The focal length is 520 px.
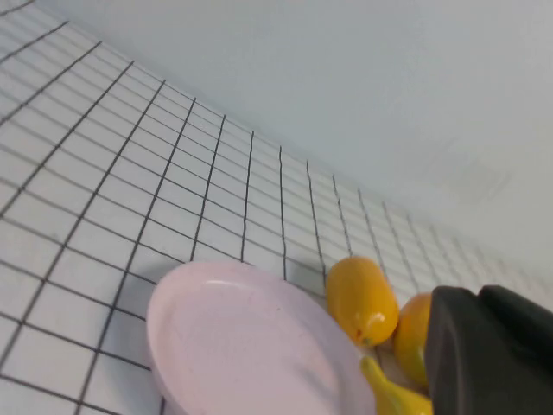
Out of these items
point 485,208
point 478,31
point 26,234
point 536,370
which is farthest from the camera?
point 485,208

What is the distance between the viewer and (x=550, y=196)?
0.807 m

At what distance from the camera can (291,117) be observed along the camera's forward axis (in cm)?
76.0

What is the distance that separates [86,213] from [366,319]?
0.837 feet

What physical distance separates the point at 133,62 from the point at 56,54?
121mm

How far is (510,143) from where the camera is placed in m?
0.764

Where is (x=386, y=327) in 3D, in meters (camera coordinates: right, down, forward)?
(0.101, 0.101, 0.467)

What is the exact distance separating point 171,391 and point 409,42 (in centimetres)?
56.0

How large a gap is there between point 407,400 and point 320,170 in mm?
439

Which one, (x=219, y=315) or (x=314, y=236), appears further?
(x=314, y=236)

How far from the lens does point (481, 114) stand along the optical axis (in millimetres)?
743

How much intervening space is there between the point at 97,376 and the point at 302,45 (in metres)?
0.523

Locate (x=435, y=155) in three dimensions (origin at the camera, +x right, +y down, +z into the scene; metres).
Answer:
(0.243, -0.089, 0.782)

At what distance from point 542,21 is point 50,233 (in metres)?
0.638

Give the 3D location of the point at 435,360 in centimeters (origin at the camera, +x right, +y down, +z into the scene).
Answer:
(3.1, 2.8, 10.0)

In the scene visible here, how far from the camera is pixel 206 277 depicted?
1.417 feet

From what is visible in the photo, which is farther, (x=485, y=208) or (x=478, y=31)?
(x=485, y=208)

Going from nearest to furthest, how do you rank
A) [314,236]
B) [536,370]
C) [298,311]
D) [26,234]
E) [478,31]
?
[536,370]
[26,234]
[298,311]
[314,236]
[478,31]

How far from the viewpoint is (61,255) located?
0.386 metres

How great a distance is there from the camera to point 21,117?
493 mm

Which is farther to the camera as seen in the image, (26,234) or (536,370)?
(26,234)

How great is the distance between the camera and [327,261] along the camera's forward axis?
1.869 ft

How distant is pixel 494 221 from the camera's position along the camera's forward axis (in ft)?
2.749
